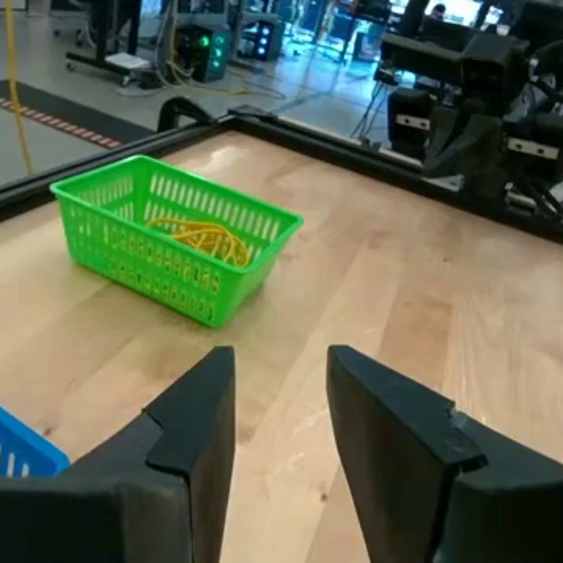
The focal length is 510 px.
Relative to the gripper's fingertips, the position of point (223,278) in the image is higher.
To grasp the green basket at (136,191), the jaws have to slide left.
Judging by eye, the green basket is 42.4 centimeters from the camera.
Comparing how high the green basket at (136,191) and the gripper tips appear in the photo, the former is higher.
